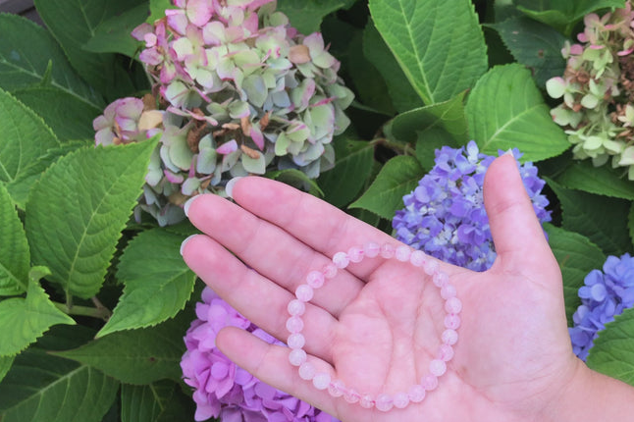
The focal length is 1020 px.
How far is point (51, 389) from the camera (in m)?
0.505
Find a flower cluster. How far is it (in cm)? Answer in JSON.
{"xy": [257, 396], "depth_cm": 46.3}
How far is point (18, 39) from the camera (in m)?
0.560
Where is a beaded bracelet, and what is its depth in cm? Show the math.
Pixel: (328, 275)
Endpoints: (288, 346), (459, 300)
Apparent size = sqrt((459 - 288)^2 + (346 - 300)^2) = 177 px
Physical size ≈ 7.9 cm
Depth = focal length * physical size / apparent size = 1020 * 7.9 / 177 = 45.5 cm
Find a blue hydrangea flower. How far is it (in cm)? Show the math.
Pixel: (457, 209)
Endpoints: (402, 240), (530, 162)
Apparent size = sqrt((530 - 402)^2 + (240 - 162)^2) = 150 px
Physical size ≈ 6.9 cm
Depth = focal length * physical size / apparent size = 1020 * 6.9 / 150 = 46.9 cm
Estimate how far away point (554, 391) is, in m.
0.434
